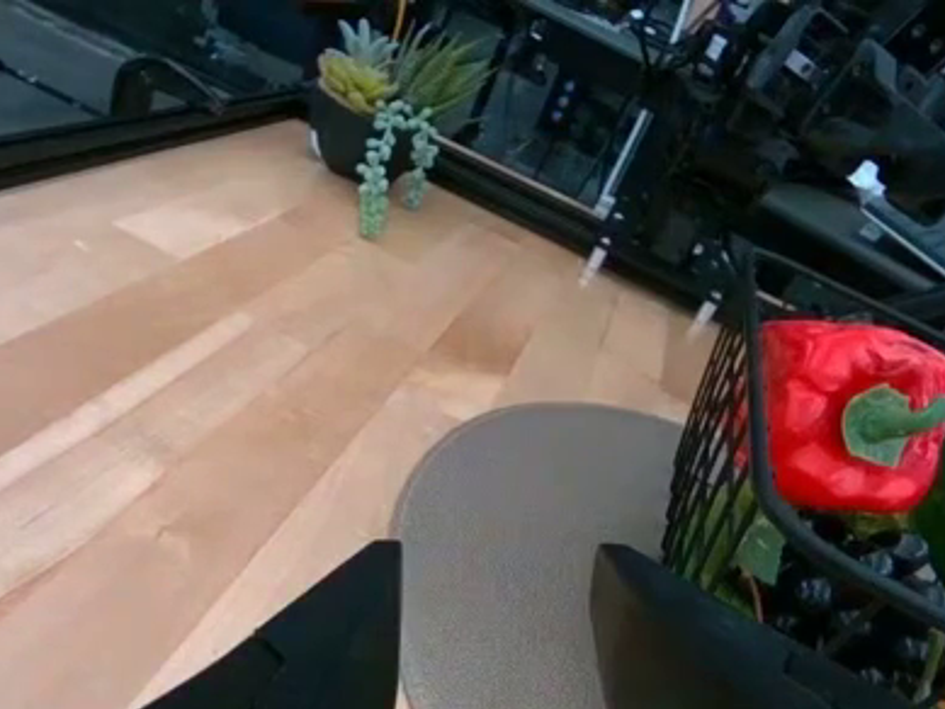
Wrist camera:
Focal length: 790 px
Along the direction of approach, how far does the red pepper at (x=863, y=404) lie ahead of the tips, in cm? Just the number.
16.2
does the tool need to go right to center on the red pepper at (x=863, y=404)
Yes.
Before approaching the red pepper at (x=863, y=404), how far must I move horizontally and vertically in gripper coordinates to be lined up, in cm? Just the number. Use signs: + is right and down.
(13.9, 2.3)
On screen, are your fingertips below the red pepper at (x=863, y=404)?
Yes.
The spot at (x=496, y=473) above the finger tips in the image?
Yes.
